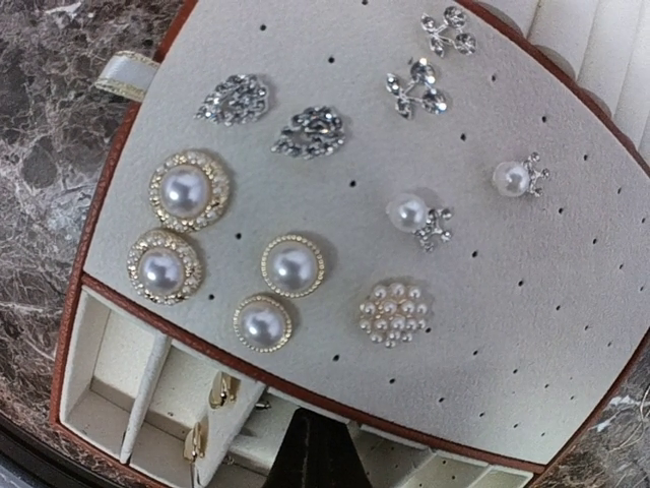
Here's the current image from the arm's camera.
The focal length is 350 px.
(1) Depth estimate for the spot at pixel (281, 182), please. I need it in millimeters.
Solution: about 62mm
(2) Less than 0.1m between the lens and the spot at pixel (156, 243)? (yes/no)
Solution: yes
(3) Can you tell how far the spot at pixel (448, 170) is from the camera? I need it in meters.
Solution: about 0.061m
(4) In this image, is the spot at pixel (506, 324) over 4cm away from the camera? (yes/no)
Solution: yes
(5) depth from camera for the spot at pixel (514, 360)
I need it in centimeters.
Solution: about 7.1cm
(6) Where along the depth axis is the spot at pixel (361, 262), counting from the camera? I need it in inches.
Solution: about 2.6in
